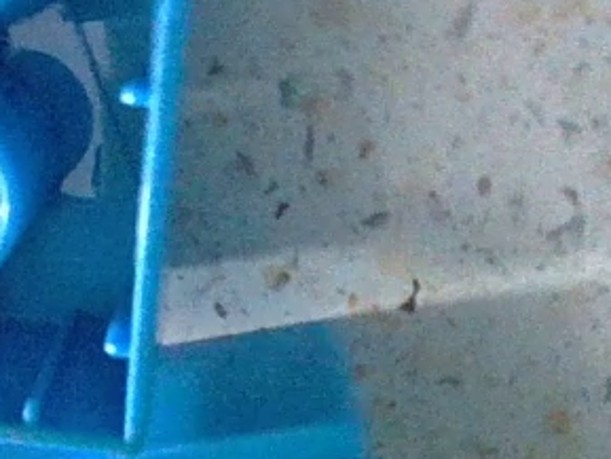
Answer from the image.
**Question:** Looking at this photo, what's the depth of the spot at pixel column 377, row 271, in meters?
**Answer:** 0.077 m.

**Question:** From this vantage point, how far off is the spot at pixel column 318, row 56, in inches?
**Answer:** 2.8 in.

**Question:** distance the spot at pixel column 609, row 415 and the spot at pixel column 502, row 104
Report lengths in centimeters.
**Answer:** 3.4 cm.

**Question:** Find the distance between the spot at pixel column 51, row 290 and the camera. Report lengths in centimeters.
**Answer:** 7.2 cm.

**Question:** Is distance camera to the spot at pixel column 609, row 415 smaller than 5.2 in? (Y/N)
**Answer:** Y.

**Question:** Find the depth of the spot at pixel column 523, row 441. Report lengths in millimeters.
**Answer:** 84 mm.

